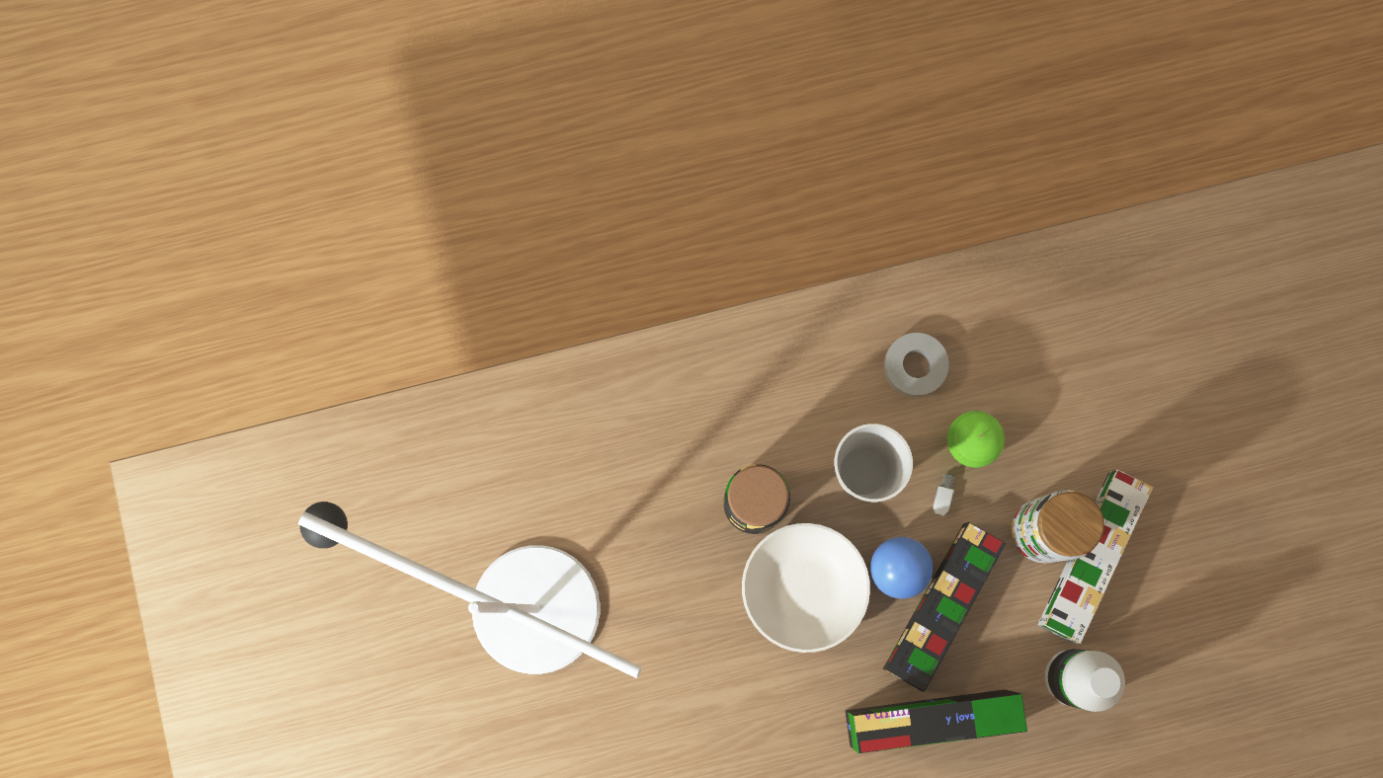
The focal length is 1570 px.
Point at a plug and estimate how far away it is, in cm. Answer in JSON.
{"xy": [943, 496], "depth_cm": 173.1}
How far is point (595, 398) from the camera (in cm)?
175.9
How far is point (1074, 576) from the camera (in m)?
1.692
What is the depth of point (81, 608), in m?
2.435
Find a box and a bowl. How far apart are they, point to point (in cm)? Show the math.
Box: at (944, 606), depth ≈ 169.0 cm
Bowl: at (805, 587), depth ≈ 172.5 cm
Gap in the image plane ≈ 14.8 cm
Depth gap = 172.5 − 169.0 = 3.5 cm
Total distance = √(gap in the image plane² + depth gap²) = √(14.8² + 3.5²) = 15.2 cm
